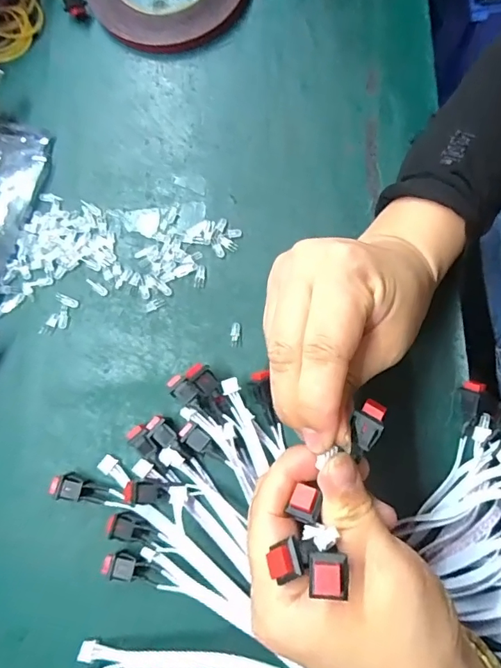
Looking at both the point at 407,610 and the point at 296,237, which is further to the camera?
the point at 296,237

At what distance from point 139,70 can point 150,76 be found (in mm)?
11

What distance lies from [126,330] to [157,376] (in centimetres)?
3.7

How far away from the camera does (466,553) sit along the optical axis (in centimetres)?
26.5

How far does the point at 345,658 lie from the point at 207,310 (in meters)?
0.196

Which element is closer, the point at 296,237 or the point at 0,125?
the point at 296,237

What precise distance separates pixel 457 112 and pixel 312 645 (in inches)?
10.64

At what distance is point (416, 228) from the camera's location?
23.8cm

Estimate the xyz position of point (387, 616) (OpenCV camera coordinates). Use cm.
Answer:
(5.1, 10.0, 17.6)

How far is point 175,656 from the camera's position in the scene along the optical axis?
0.898ft

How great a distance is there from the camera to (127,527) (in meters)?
0.290

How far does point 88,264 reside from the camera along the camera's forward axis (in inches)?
12.66

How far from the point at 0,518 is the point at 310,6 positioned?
409mm

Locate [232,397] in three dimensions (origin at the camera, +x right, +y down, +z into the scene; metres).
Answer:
(-0.009, 0.035, 0.283)

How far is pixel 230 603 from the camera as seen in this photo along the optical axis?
27.5 cm

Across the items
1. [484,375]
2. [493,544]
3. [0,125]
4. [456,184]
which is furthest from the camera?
[484,375]

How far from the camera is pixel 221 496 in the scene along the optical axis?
29.3 centimetres

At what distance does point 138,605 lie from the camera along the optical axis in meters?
0.300

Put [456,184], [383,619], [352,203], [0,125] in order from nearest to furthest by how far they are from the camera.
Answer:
[383,619] < [456,184] < [352,203] < [0,125]

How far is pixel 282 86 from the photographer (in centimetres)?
31.8

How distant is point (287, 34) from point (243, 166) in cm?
11.1

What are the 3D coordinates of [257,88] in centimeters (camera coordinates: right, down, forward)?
(0.5, -17.9, 32.0)

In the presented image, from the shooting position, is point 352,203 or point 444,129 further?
point 352,203
